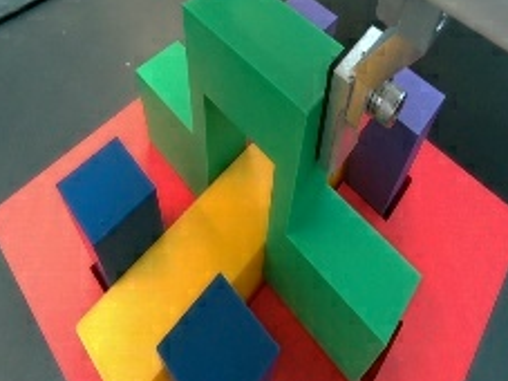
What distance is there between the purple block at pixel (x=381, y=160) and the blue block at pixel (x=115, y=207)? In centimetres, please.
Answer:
approximately 13.6 cm
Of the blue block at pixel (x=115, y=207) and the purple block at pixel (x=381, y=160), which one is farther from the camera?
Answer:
the purple block
